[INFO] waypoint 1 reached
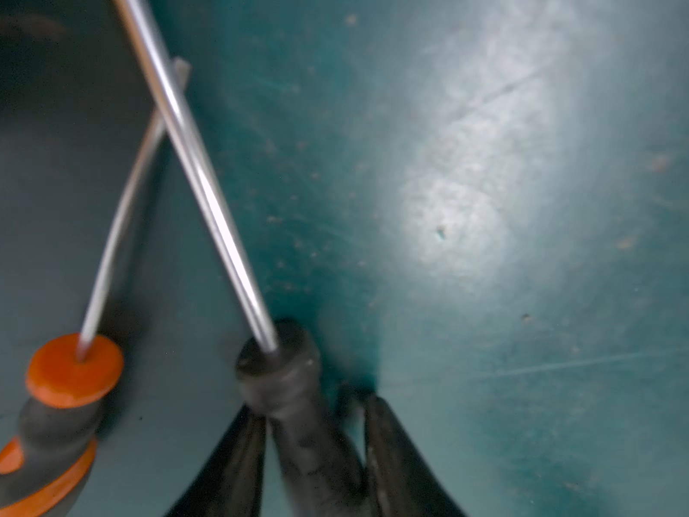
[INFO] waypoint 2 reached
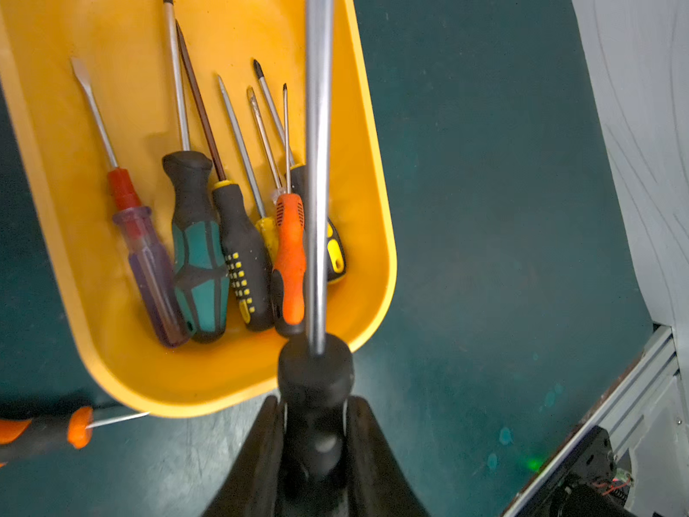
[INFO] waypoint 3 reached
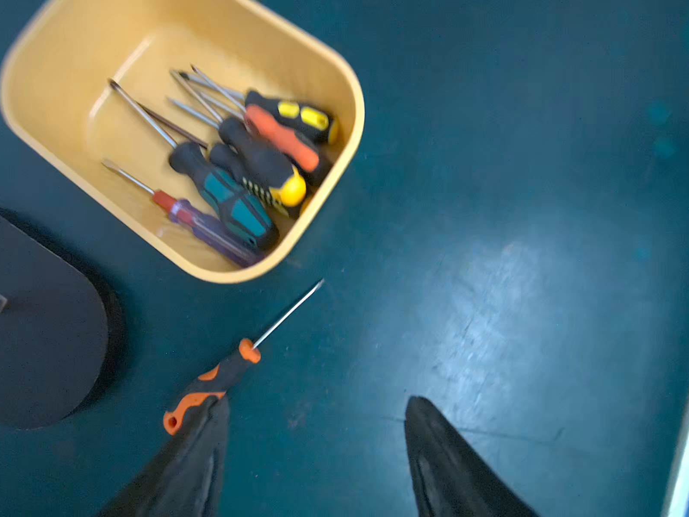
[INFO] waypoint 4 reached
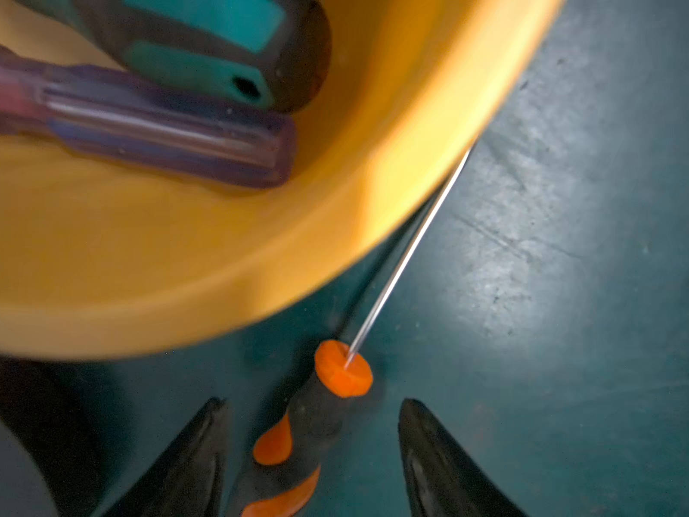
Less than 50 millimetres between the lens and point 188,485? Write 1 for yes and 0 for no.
0
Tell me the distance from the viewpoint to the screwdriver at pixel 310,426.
The screwdriver at pixel 310,426 sits about 89 millimetres away.
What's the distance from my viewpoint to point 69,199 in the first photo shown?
Roughly 60 millimetres from the viewpoint.
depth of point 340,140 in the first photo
60 millimetres, roughly.
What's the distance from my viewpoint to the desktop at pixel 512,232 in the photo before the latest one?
About 249 millimetres from the camera.
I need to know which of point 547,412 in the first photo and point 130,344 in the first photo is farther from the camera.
Probably point 547,412 in the first photo.
